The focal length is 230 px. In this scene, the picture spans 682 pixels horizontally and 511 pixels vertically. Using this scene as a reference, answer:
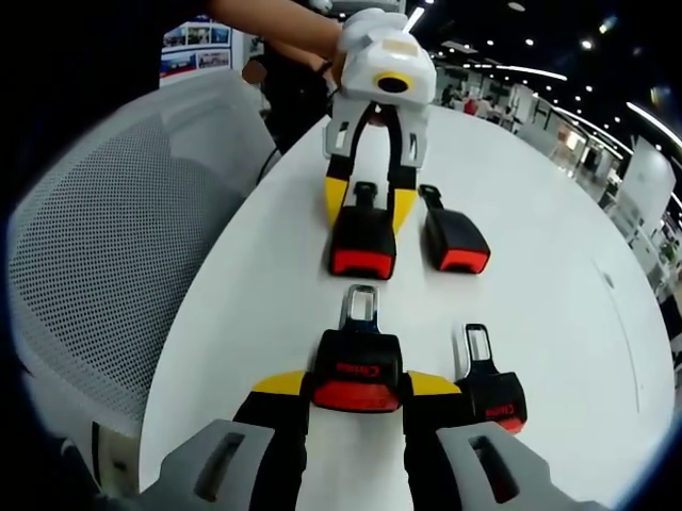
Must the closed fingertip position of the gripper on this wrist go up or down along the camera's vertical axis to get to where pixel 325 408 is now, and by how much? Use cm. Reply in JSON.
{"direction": "down", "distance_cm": 1.9}

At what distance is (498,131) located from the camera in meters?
0.923

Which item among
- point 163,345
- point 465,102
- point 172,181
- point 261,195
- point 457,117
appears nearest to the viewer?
point 163,345

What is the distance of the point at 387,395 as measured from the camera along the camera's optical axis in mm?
99

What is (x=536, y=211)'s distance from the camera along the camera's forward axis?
1.012ft

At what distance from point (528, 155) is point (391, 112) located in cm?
92.0

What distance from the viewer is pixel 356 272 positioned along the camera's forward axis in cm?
17.7

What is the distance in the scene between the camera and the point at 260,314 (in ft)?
0.521

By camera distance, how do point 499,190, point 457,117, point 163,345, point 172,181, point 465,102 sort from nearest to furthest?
point 163,345, point 172,181, point 499,190, point 457,117, point 465,102

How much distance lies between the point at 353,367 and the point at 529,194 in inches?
19.73

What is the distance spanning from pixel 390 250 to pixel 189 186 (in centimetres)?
22.8

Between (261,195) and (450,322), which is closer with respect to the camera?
(450,322)

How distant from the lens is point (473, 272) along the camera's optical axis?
0.189 metres

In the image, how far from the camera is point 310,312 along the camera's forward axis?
164mm

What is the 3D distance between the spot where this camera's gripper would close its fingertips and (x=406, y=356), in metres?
0.040

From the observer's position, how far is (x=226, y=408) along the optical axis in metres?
0.110

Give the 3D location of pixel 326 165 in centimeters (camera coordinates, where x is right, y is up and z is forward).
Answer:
(-3.4, 15.7, 33.0)

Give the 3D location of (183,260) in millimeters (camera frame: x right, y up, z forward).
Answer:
(-168, 6, 187)

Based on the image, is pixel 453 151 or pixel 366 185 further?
pixel 453 151

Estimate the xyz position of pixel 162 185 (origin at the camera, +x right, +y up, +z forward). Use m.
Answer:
(-0.194, 0.083, 0.165)

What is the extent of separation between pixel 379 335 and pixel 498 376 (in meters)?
0.084

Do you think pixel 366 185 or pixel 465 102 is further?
pixel 465 102

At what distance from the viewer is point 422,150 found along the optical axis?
7.49 inches

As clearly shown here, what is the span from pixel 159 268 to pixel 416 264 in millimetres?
242

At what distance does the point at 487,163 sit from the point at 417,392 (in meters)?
0.555

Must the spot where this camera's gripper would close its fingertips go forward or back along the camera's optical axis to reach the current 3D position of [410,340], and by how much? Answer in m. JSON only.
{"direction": "forward", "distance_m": 0.026}

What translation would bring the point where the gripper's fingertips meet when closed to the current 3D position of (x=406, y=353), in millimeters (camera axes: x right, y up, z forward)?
(36, 1, 19)
